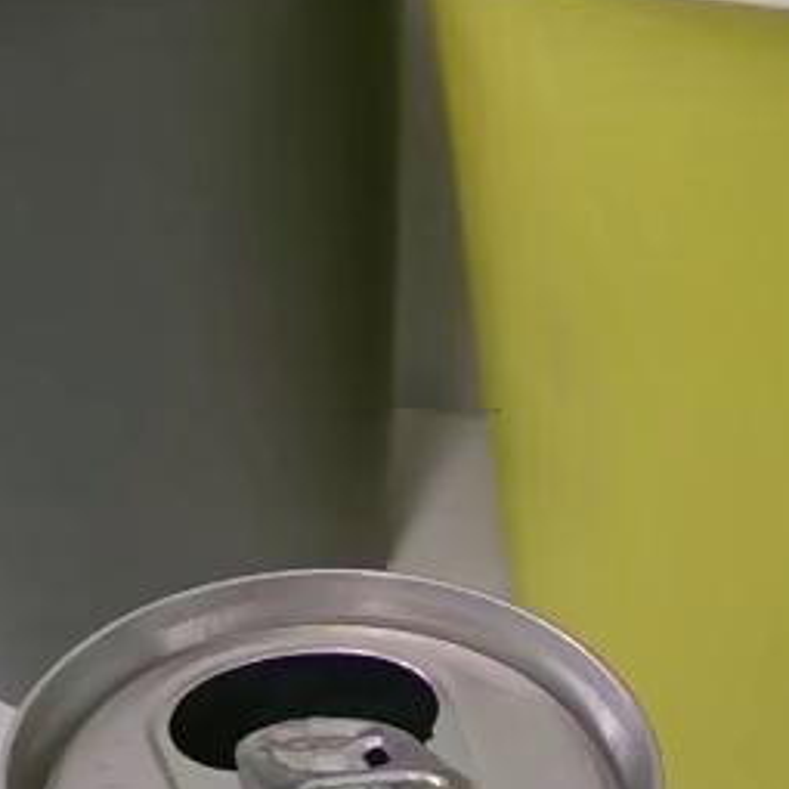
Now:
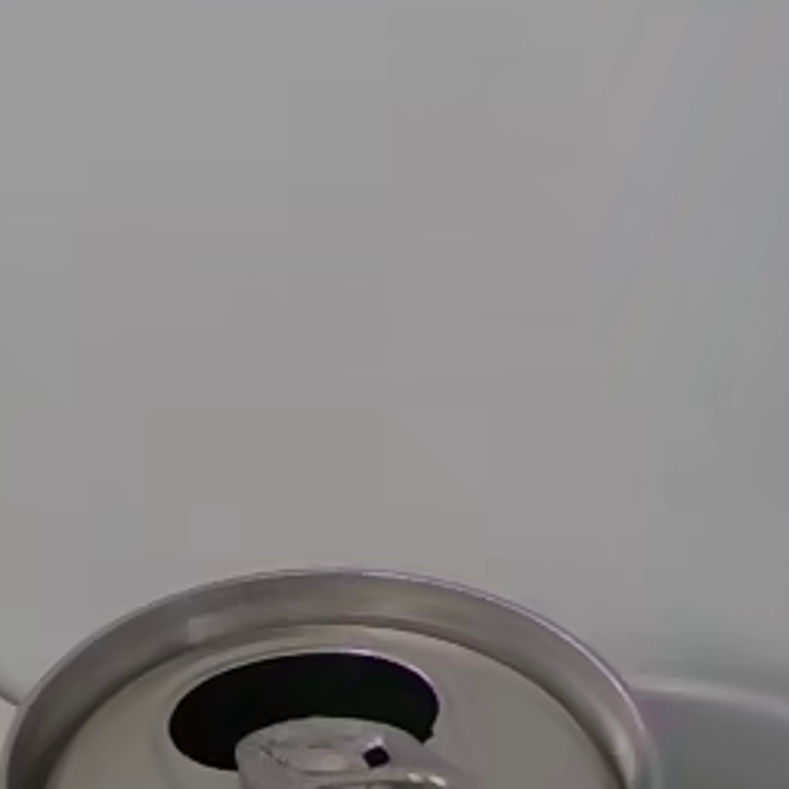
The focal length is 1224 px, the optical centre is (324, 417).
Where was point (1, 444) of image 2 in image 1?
out of view
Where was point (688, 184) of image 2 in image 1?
out of view
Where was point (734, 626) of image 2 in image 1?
out of view
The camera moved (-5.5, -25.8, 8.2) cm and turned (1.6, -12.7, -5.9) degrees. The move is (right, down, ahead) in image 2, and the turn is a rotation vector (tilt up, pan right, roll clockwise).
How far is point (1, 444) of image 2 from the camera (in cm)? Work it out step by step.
In image 1: out of view, so can't triangulate
Estimated depth ≈ 50.7 cm
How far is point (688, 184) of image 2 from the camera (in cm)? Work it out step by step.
In image 1: out of view, so can't triangulate
Estimated depth ≈ 26.1 cm
